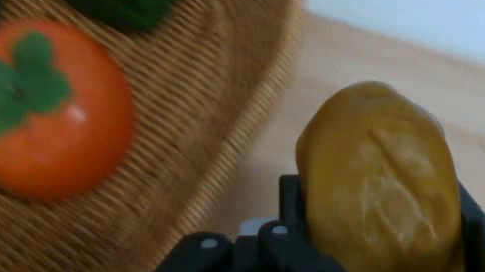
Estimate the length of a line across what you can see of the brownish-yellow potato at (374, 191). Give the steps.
Physical span ≈ 4.0 cm
Edges: (303, 197), (458, 185)
Span in pixels = √((458 - 303)² + (197 - 185)²) = 155 px
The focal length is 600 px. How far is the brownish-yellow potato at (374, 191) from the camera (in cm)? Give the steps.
Distance from the camera = focal length × physical span / span in pixels = 600 × 4.0 / 155 = 15.5 cm
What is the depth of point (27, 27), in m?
0.312
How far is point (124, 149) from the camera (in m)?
0.328
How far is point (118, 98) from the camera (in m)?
0.319
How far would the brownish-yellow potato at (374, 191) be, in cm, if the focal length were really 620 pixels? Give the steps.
Distance from the camera = focal length × physical span / span in pixels = 620 × 4.0 / 155 = 16.0 cm
